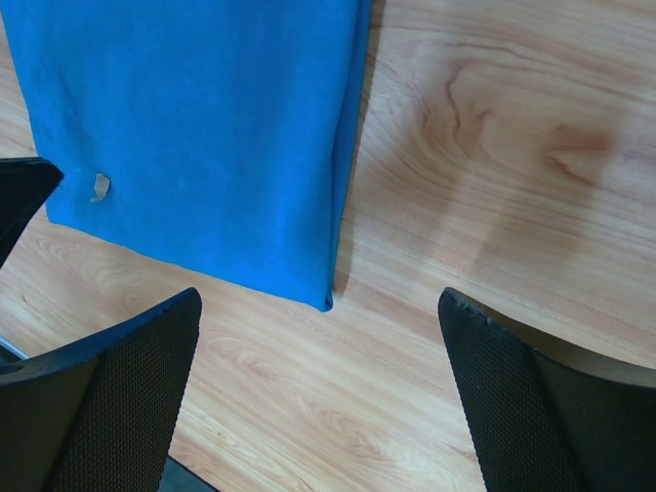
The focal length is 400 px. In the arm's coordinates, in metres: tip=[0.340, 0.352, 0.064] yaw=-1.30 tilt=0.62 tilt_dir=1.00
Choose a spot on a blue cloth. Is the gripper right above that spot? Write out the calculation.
Blue cloth: at (212, 108)
Going straight down, the gripper lands at: (362, 252)
Offset right in the picture ≈ -0.063 m
Offset up in the picture ≈ 0.063 m
Picture right, in the arm's axes = (cos(yaw), sin(yaw)) = (cos(-1.30), sin(-1.30)) = (0.267, -0.964)
Picture up, in the arm's axes = (-sin(yaw), cos(yaw)) = (0.964, 0.267)
Move = offset right × picture right + offset up × picture up = -0.063 × (0.267, -0.964) + 0.063 × (0.964, 0.267) = (0.044, 0.078) m
New position = tip + move = (0.340, 0.352) + (0.044, 0.078) = (0.384, 0.430) m
Distance to move = √(0.044² + 0.078²) = 0.090 m
Lined up (within 0.02 m)? 0.090 ≥ 0.02, so no
